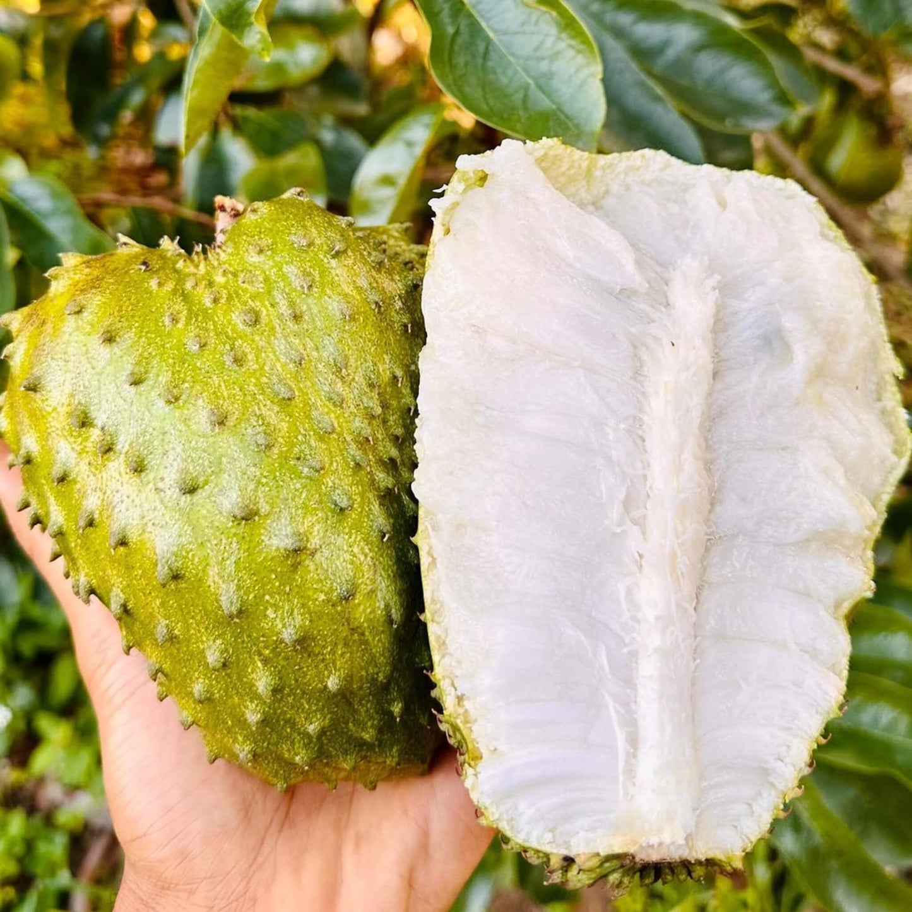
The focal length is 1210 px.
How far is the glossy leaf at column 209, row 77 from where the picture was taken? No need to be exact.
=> around 42 cm
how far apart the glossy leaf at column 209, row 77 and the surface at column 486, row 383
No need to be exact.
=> around 15 cm
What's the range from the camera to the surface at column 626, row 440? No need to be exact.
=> around 39 cm
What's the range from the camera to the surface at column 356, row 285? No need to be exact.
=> around 40 cm
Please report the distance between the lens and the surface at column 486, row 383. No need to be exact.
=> around 37 cm
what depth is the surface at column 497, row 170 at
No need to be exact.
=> around 38 cm
